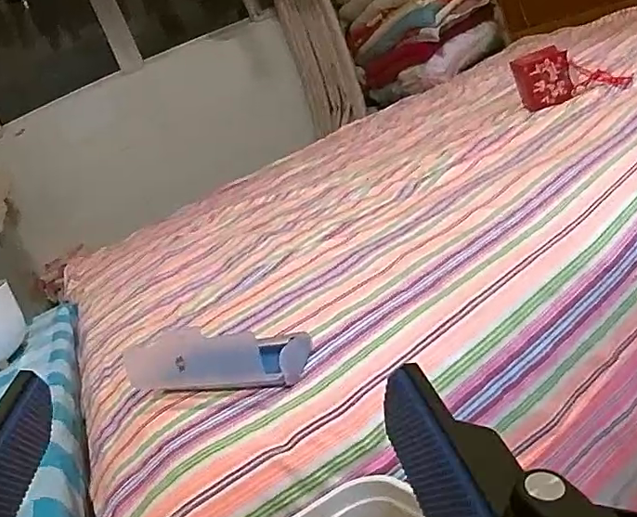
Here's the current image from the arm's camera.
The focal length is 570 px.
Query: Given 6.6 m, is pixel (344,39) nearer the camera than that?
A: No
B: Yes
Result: B: Yes
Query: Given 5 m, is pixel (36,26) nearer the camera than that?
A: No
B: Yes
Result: B: Yes
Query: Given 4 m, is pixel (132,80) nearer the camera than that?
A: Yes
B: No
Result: A: Yes
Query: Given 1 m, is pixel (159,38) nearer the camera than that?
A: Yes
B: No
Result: B: No
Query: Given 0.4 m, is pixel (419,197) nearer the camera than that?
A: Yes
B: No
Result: B: No
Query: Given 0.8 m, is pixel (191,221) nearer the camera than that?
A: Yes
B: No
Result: B: No
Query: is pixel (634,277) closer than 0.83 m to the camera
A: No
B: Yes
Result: B: Yes
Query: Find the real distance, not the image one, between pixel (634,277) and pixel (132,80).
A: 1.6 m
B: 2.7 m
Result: B: 2.7 m
